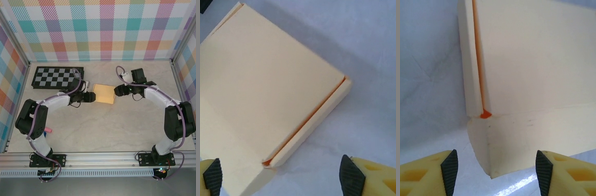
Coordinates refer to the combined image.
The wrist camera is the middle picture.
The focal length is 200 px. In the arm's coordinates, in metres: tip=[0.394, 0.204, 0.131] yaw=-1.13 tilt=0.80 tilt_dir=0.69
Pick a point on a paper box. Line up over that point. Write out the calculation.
Paper box: at (254, 97)
Spot straight below the gripper: (310, 163)
Offset right in the picture ≈ -0.043 m
Offset up in the picture ≈ 0.058 m
Picture right, in the arm's axes = (cos(yaw), sin(yaw)) = (cos(-1.13), sin(-1.13)) = (0.427, -0.904)
Picture up, in the arm's axes = (-sin(yaw), cos(yaw)) = (0.904, 0.427)
Move = offset right × picture right + offset up × picture up = -0.043 × (0.427, -0.904) + 0.058 × (0.904, 0.427) = (0.034, 0.064) m
Target = tip + move = (0.394, 0.204) + (0.034, 0.064) = (0.428, 0.268) m
Distance to move = √(0.034² + 0.064²) = 0.072 m
Lined up before moving (within 0.02 m)? 0.072 ≥ 0.02, so no
